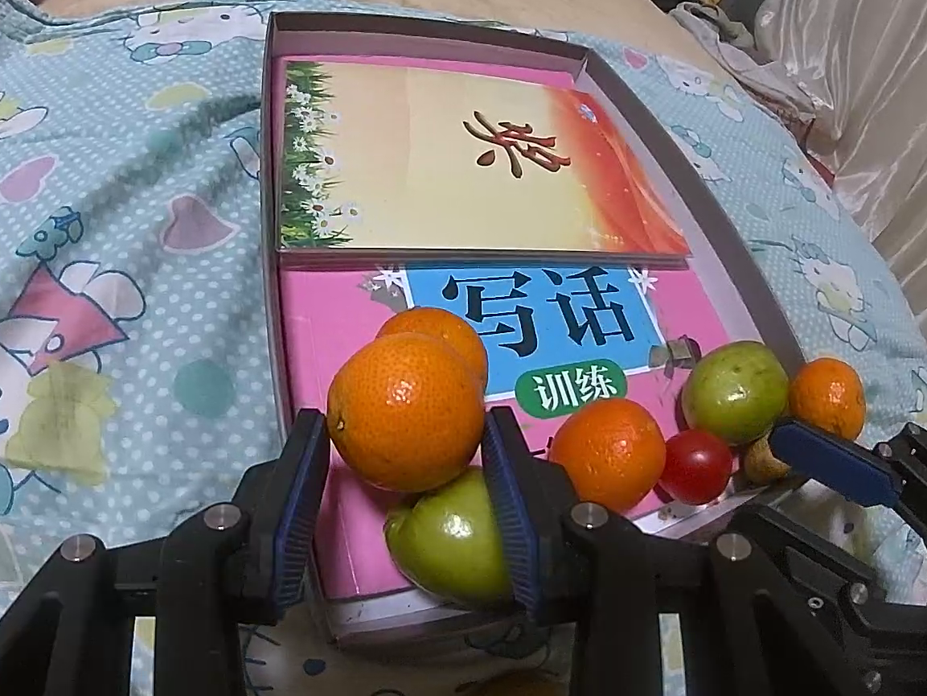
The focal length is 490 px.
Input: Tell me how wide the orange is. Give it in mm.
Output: 37 millimeters.
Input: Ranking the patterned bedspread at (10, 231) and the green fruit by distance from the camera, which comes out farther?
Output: The patterned bedspread.
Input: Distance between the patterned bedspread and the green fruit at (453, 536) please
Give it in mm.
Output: 203 millimeters.
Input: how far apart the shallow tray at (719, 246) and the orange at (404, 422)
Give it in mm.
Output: 218 millimeters.
